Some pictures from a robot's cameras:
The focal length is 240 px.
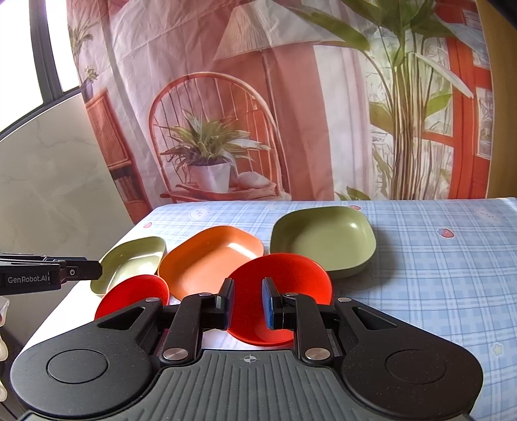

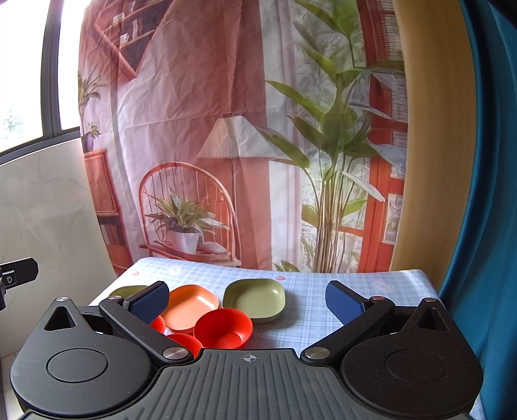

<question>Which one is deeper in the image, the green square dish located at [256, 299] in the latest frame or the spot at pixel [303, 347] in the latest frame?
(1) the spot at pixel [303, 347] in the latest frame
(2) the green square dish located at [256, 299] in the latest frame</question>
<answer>(2)</answer>
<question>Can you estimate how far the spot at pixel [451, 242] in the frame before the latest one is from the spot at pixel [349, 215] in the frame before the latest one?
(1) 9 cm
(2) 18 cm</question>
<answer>(2)</answer>
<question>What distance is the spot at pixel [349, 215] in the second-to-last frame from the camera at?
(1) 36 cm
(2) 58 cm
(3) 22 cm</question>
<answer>(1)</answer>
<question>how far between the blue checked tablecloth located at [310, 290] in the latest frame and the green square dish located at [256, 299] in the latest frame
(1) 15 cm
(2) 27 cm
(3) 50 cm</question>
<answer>(1)</answer>
